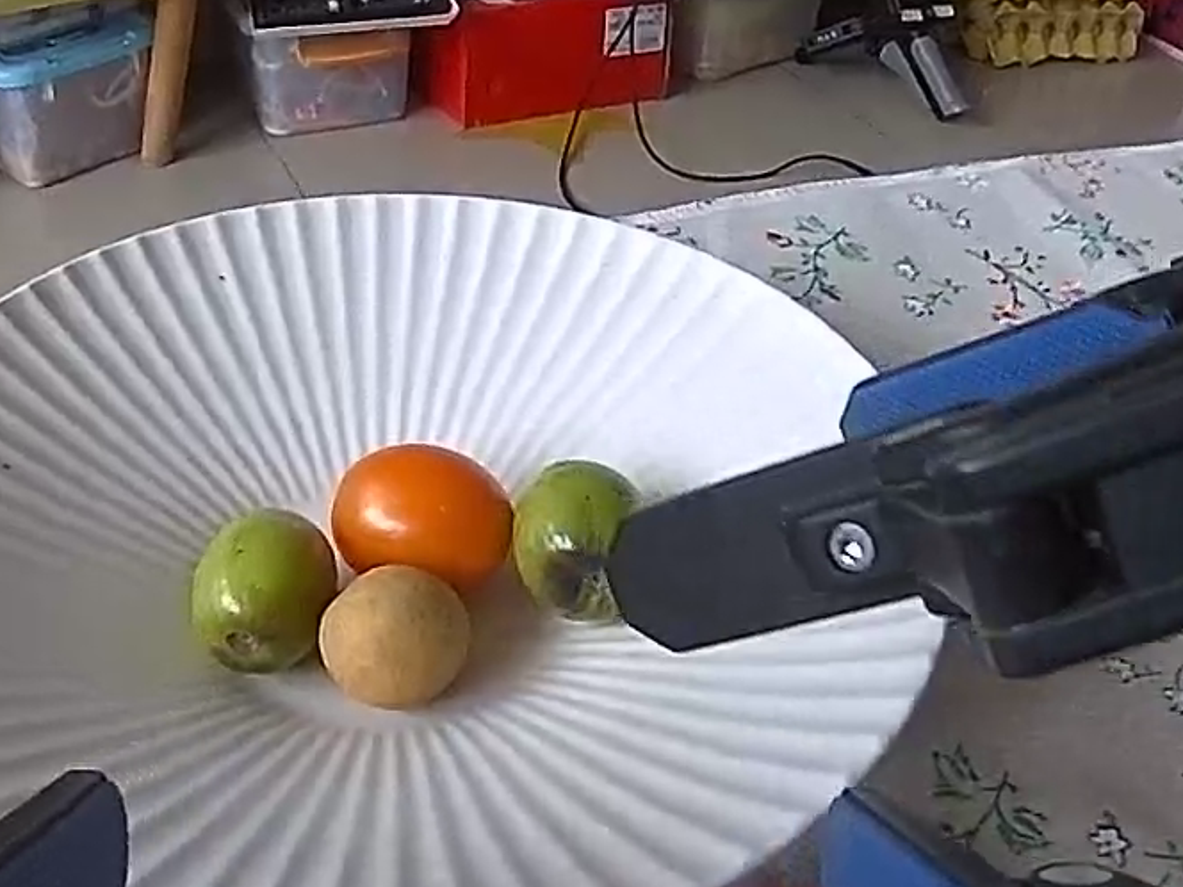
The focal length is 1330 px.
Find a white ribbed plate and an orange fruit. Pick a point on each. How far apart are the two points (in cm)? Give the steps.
White ribbed plate: pixel (25, 508), depth ≈ 25.4 cm
Orange fruit: pixel (430, 508), depth ≈ 25.1 cm
Gap across the image ≈ 8.1 cm
Depth gap = 25.4 - 25.1 = 0.3 cm
Total distance = √(gap across the image² + depth gap²) = √(8.1² + 0.3²) = 8.1 cm
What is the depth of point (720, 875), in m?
0.17
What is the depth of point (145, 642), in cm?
24.4
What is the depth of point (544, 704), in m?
0.24
